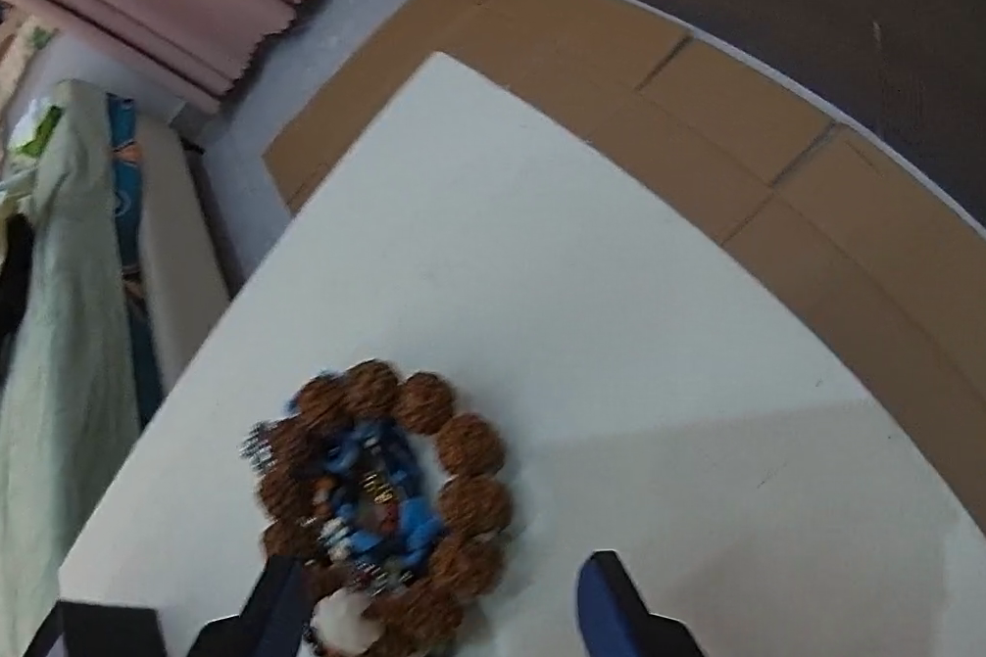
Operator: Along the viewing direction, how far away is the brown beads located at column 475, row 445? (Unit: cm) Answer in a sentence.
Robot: The brown beads located at column 475, row 445 has a depth from the camera of 17.2 centimetres.
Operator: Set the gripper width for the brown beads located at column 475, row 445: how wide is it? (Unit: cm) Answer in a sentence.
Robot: The real-world width of the brown beads located at column 475, row 445 is close to 2.0 centimetres.
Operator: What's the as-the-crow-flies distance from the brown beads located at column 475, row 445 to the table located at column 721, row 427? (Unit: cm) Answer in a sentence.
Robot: From the brown beads located at column 475, row 445 to the table located at column 721, row 427 it is 6.8 centimetres.
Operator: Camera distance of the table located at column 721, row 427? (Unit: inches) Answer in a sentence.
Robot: The table located at column 721, row 427 is at a depth of 5.6 inches.
